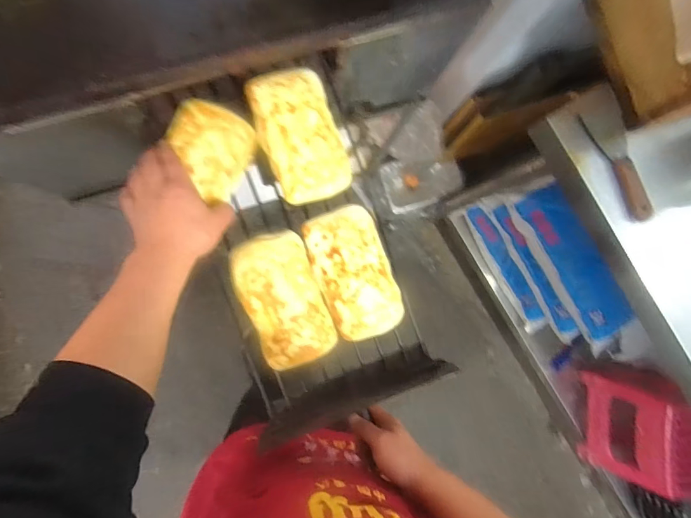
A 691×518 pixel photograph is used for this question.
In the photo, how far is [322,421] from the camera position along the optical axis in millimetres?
521

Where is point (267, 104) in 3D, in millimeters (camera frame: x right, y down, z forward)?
(-99, -195, 486)

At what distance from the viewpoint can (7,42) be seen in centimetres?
39.6

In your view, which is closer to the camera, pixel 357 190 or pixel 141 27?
pixel 141 27

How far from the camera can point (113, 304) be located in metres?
0.342

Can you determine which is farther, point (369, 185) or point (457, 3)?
point (369, 185)

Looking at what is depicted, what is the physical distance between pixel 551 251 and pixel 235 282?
0.757 m

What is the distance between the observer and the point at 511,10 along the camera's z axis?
2.386 ft

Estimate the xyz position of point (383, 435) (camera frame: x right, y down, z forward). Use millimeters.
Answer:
(45, 212, 463)

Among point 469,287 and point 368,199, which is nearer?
point 368,199

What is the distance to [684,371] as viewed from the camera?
2.135 feet

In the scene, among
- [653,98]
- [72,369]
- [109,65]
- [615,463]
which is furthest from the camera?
[615,463]

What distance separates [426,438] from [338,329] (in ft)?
3.579

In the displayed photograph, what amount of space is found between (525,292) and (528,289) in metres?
0.020

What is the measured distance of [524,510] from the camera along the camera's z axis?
1435mm

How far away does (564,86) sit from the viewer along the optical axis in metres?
0.820

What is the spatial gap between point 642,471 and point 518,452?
0.429 m

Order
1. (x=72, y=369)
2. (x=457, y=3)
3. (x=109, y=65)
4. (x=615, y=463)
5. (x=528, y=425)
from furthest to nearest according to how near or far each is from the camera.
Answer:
(x=528, y=425) → (x=615, y=463) → (x=457, y=3) → (x=109, y=65) → (x=72, y=369)

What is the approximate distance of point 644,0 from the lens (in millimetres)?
541

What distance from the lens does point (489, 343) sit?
142.2cm

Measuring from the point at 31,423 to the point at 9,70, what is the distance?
1.158 feet

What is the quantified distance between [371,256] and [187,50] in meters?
0.317

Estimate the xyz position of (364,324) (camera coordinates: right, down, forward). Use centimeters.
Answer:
(2.5, 8.6, 50.6)
